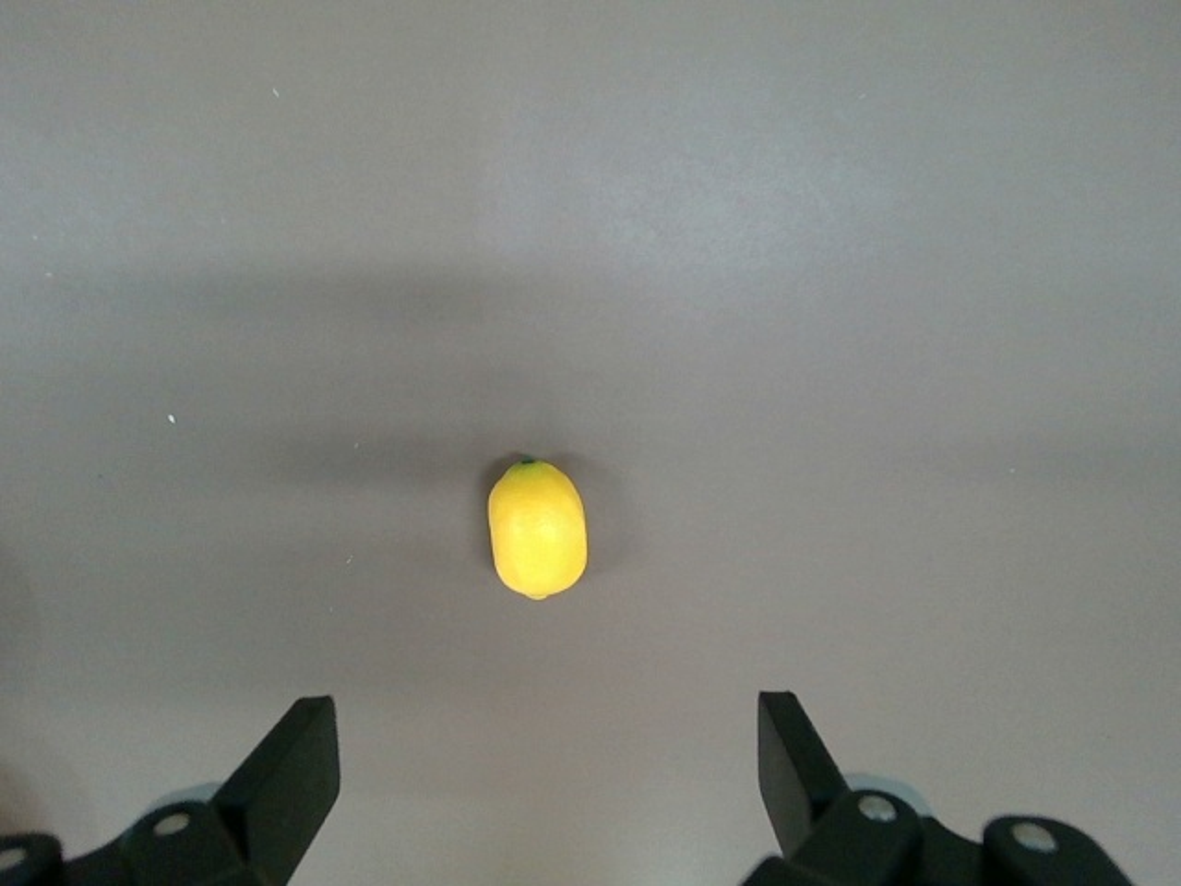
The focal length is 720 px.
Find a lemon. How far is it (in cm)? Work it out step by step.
Pixel: (539, 528)
Opposite edges: (537, 460), (537, 598)
Size in pixels = 598 − 460 = 138 px
Real size ≈ 8.8 cm
Depth = focal length × real size / size in pixels = 720 × 8.8 / 138 = 45.9 cm
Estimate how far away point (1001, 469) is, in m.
0.490
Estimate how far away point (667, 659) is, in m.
0.521
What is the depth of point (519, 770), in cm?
54.3
